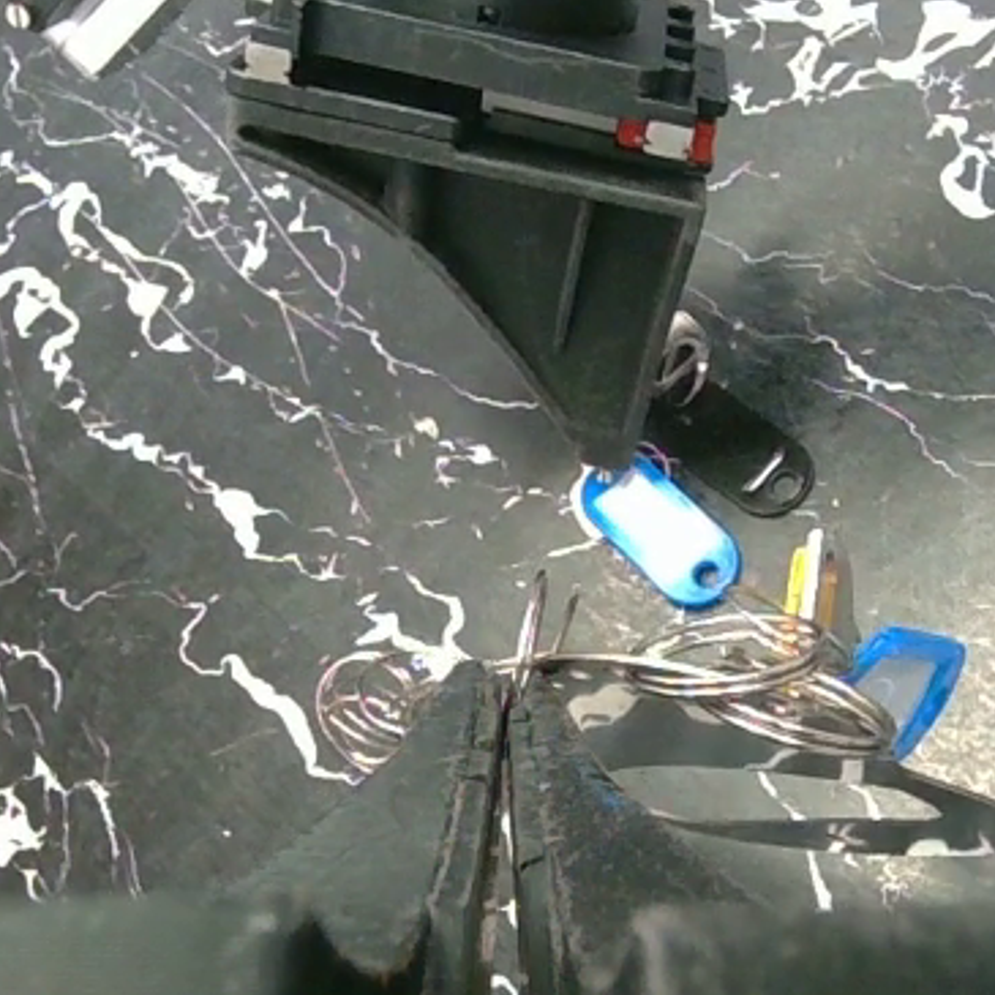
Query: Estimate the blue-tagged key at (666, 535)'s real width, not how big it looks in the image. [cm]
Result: 2.2
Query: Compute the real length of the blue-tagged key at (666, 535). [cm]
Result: 4.6
